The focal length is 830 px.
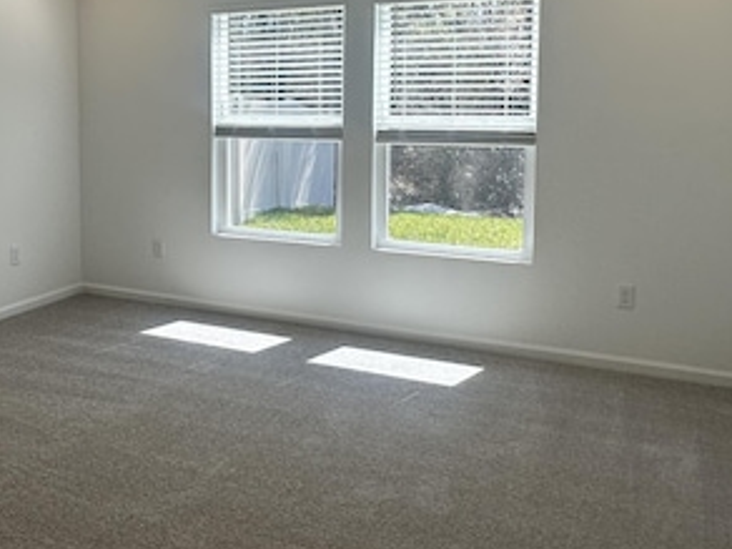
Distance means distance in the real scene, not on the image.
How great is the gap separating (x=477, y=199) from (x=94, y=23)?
2872 mm

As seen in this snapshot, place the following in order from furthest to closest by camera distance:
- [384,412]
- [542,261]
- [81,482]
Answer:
[542,261] → [384,412] → [81,482]

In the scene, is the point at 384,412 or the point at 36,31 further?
the point at 36,31

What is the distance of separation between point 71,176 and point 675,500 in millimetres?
4183

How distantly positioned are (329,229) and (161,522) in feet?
8.94

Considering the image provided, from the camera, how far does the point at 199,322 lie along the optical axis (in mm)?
5282

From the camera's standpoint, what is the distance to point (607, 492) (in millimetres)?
3357

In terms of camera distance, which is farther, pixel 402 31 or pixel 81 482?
pixel 402 31

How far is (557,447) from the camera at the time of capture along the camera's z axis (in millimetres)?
3726

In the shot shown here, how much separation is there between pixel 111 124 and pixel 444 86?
235 cm

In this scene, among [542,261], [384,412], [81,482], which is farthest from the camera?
[542,261]

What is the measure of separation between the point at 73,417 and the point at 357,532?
149cm

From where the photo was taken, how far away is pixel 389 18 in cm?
484

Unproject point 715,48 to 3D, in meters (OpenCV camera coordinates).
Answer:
(1.66, -1.12, 4.29)

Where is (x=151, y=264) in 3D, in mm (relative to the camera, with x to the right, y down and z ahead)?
(-1499, -68, 5679)

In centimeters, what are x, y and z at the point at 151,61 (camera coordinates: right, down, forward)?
(-145, -144, 538)

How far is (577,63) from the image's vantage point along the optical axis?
4524mm

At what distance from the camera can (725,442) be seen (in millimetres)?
3896

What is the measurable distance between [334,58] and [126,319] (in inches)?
83.1

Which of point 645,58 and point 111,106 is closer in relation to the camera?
point 645,58

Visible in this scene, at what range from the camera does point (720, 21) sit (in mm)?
4259

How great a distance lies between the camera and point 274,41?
5136 millimetres

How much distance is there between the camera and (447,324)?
5024 millimetres
